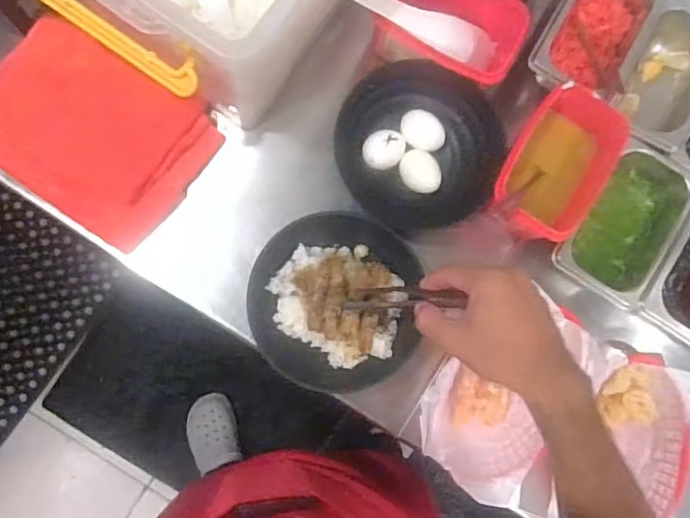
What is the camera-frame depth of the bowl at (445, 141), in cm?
68.5
